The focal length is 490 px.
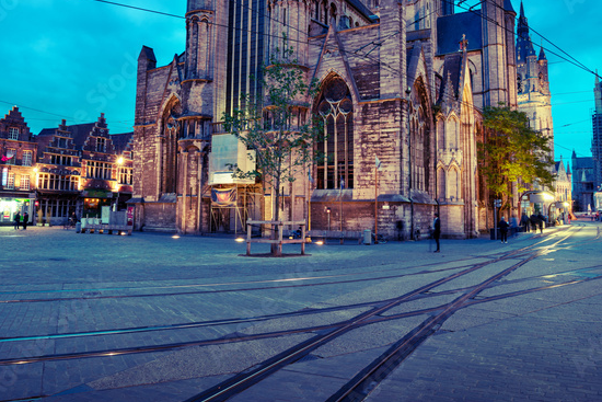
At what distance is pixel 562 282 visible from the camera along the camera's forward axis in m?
9.79

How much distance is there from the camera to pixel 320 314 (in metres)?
6.79

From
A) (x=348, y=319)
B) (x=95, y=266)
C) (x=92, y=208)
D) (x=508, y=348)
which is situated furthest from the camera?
(x=92, y=208)

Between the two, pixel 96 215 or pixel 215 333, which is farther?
pixel 96 215

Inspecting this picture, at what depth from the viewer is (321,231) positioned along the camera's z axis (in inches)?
1013

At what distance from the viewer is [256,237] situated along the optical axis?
92.7 ft

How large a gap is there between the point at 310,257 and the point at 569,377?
11.6 m

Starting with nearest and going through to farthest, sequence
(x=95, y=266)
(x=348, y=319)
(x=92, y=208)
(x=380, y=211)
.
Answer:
1. (x=348, y=319)
2. (x=95, y=266)
3. (x=380, y=211)
4. (x=92, y=208)

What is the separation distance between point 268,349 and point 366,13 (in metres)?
40.7

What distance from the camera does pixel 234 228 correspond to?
3125cm

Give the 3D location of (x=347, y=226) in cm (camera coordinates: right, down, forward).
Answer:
(251, 126, 2614)

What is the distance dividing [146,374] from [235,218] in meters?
26.7

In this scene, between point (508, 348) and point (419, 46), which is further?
point (419, 46)

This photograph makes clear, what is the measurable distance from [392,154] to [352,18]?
717 inches

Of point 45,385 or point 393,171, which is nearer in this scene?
point 45,385

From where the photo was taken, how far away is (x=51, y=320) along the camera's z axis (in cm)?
655

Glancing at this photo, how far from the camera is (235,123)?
18.4 meters

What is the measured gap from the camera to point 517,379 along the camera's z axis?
410 cm

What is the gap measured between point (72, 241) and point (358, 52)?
687 inches

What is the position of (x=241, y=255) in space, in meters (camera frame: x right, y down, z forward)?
(-1.87, 1.70, 16.06)

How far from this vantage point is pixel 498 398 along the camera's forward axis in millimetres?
3697

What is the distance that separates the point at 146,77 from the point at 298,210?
1699 cm

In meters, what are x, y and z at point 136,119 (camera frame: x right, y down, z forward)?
(-12.03, -6.05, 36.32)
